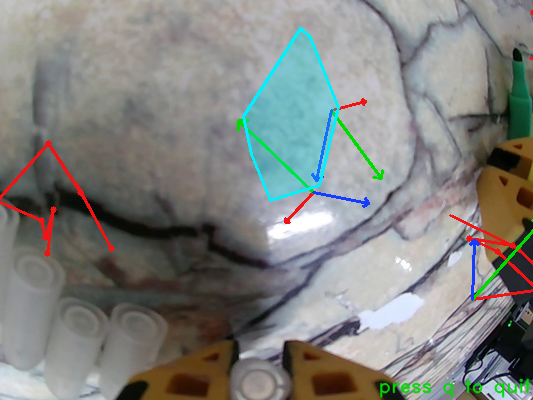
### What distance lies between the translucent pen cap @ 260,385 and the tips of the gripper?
I'd put it at 2.9 centimeters.

